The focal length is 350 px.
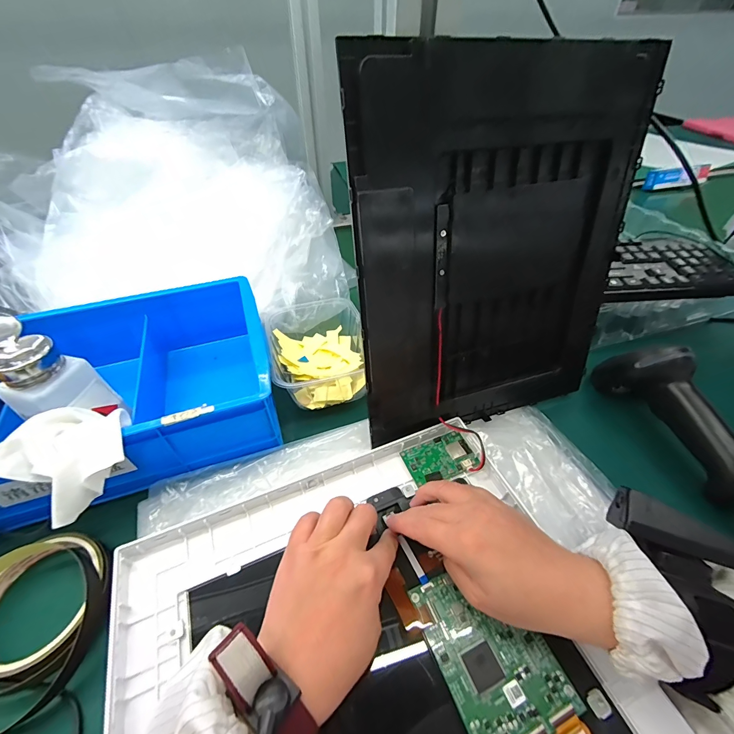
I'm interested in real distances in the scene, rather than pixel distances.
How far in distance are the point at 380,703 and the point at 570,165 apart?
1.993 ft

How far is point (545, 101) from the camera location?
23.1cm

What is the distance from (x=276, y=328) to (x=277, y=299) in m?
0.06

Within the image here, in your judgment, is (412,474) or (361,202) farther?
(412,474)

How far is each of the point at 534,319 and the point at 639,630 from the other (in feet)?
0.76

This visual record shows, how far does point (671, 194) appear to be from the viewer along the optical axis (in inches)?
33.22

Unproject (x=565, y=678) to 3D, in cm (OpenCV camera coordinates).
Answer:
(12.2, 19.2, 21.7)

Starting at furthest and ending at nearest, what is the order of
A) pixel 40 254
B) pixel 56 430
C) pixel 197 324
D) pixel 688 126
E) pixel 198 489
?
pixel 688 126 → pixel 40 254 → pixel 197 324 → pixel 198 489 → pixel 56 430

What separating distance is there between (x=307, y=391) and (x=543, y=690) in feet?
0.95

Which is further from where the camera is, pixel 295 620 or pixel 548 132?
pixel 548 132

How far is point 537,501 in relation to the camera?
30.2 centimetres

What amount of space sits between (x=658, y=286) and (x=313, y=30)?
58.0 centimetres

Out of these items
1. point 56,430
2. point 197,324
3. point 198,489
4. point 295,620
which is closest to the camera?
point 295,620

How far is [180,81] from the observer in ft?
1.55

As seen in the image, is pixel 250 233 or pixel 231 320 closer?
pixel 231 320

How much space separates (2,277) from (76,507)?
0.35 m

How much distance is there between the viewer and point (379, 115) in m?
0.20

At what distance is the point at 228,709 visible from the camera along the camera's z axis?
0.542 ft

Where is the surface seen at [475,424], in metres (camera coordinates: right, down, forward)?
(0.112, 0.059, 0.361)

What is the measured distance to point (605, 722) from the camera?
208 mm

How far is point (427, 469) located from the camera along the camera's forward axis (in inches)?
12.57

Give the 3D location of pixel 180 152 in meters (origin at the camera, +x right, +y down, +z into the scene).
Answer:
(-0.294, -0.339, 0.556)

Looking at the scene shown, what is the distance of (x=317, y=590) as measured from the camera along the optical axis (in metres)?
0.21
